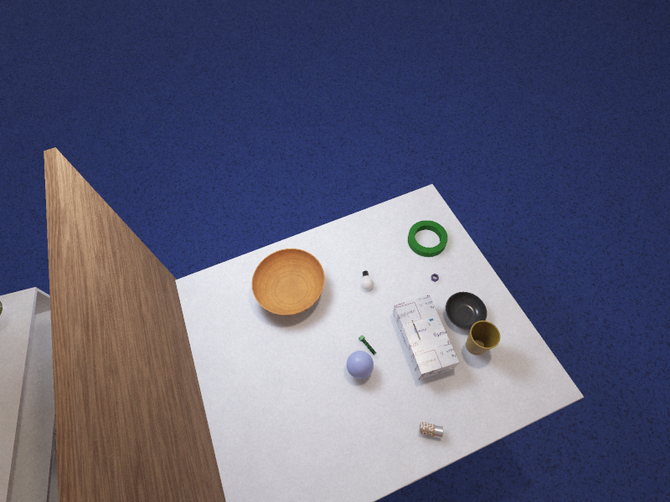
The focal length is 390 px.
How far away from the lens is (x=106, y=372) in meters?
0.580

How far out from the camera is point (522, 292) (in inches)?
70.10

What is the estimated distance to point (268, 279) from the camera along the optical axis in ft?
3.634

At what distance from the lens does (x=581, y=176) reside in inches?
82.19

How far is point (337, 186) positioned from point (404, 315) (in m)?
1.280

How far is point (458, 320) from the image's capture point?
40.65 inches

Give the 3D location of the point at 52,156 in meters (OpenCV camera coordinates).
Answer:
(-0.493, -0.164, 0.687)

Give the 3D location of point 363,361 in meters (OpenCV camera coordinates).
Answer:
(0.066, 0.262, 0.930)

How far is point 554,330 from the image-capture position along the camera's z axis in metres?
1.687

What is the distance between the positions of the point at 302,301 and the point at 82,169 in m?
1.962

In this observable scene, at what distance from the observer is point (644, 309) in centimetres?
170.9

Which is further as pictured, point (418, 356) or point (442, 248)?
point (442, 248)

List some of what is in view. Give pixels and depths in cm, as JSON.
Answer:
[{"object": "bowl", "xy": [288, 281], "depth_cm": 111.6}, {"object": "battery", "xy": [431, 430], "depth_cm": 88.5}, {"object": "ball", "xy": [359, 365], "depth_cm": 92.7}]

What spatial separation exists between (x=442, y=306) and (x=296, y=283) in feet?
1.327

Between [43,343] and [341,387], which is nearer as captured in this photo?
[341,387]

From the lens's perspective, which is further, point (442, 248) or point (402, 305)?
point (442, 248)

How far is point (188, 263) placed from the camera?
195.1 cm

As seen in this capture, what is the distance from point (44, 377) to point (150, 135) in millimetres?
1699
